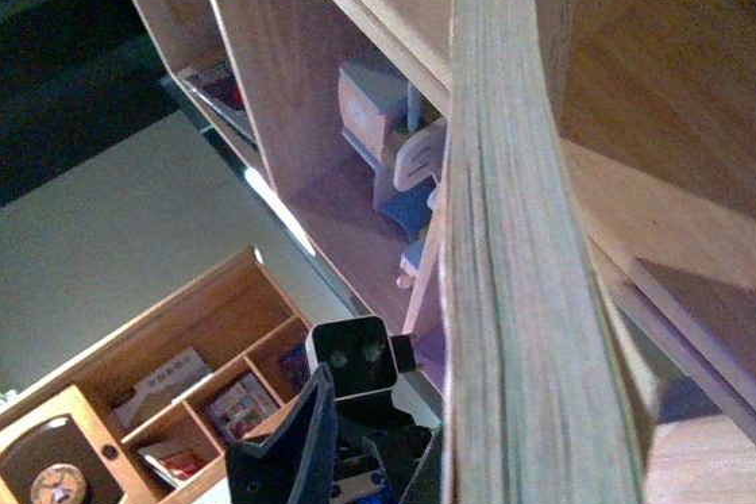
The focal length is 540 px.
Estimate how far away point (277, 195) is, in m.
0.927
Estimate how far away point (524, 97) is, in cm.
7.9
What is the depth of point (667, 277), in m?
0.280
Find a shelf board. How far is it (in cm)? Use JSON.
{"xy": [359, 242], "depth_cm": 94.5}
